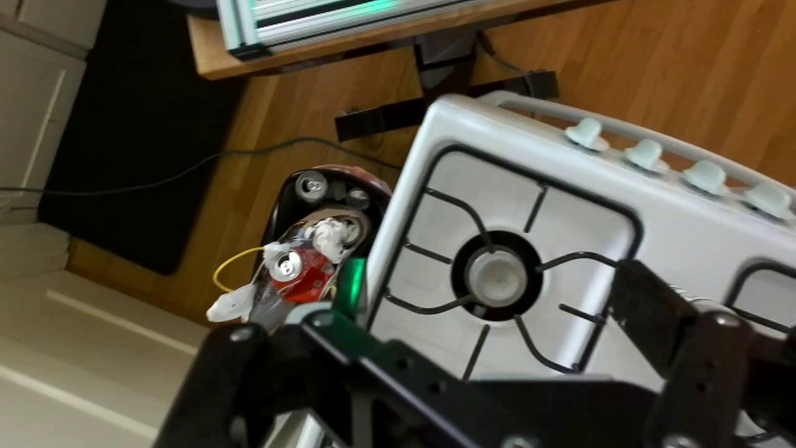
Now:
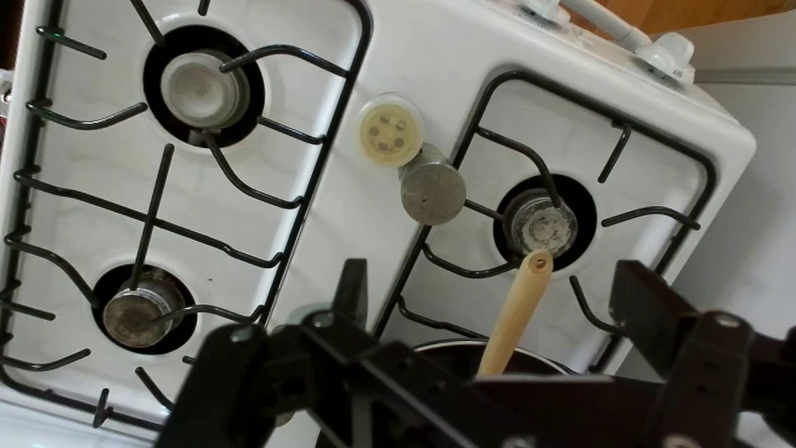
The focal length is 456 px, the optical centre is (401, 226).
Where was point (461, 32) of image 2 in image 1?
[715, 234]
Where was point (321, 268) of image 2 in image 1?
hidden
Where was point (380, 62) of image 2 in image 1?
[647, 257]
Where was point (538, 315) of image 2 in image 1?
out of view
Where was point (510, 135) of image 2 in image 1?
[757, 312]
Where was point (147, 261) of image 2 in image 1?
hidden
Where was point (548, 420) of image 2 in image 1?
on the gripper
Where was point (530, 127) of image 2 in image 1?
[775, 305]
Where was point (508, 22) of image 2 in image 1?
[753, 225]
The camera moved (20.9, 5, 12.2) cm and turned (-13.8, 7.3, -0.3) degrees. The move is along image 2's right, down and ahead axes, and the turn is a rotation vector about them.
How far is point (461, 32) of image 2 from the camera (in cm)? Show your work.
Match in image 1: (715, 234)
Lens distortion: small
Corrected for the turn = (715, 234) rotated by (13.8, -7.3, 0.3) degrees = (642, 127)
Parallax in x = 642 - 461 = 181 px
Pixels from centre = 642 - 401 = 241 px
Depth = (focal length * move right - pixels from centre * move ahead) / parallax = (456 * 20.9 - 241 * 12.2) / 181 = (9530.4 - 2940.2) / 181 = 6590.2 / 181 = 36.4 cm
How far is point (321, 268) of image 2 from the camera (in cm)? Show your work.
Match in image 1: hidden, so can't triangulate
Depth ~ 42.1 cm
